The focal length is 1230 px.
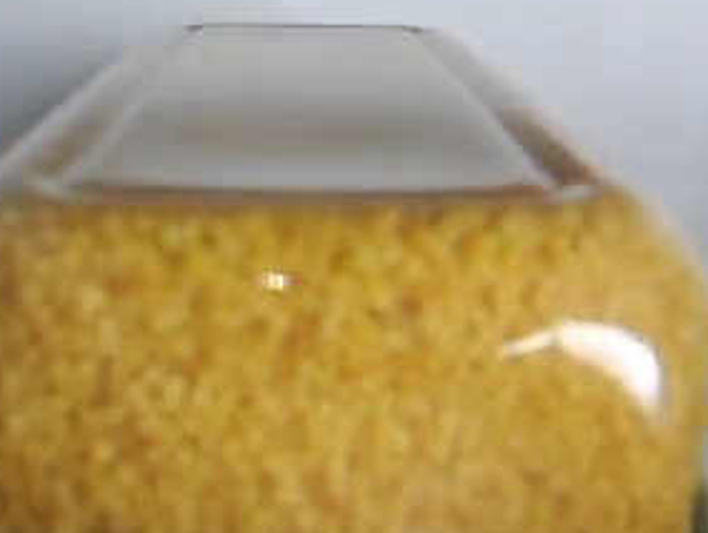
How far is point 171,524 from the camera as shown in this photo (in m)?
0.08

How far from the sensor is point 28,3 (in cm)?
24.4

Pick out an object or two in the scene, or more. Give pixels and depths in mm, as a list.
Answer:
- yellow bottle [311, 416]: 79 mm

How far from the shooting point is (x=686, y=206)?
0.820 feet

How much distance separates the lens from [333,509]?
0.08 meters

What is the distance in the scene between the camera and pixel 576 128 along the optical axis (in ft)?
0.82

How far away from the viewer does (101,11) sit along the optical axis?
24.5 centimetres

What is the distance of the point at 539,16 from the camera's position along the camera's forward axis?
24.9 centimetres

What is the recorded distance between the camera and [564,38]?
250 millimetres
